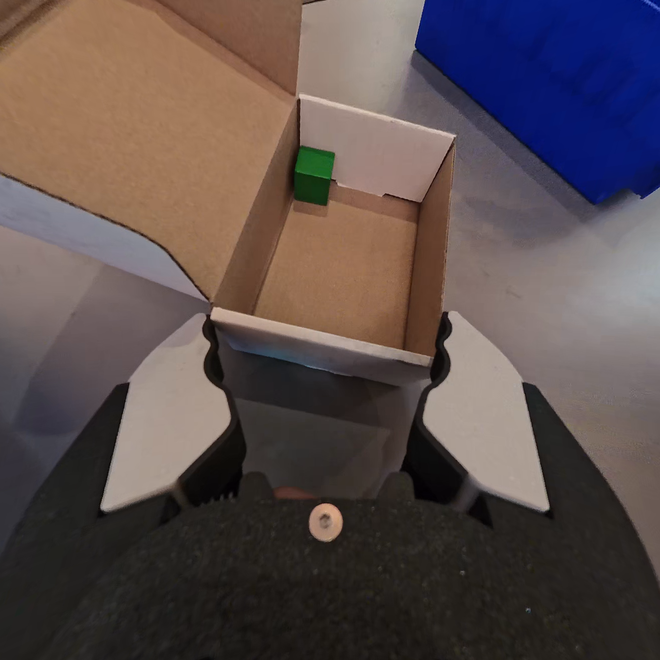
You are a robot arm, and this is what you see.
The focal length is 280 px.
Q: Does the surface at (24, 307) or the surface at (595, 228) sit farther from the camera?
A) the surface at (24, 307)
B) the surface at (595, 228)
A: B
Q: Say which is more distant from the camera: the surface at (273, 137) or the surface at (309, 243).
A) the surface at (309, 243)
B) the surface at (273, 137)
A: A
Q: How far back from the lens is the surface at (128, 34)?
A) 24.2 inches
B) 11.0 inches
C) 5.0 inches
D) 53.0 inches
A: C
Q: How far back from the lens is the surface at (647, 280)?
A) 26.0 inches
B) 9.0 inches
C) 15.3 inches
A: B
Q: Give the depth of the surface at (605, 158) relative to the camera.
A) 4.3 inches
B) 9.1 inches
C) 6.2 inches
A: B
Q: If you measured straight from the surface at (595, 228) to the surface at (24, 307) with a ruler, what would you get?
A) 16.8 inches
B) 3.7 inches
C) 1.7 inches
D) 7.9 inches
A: A
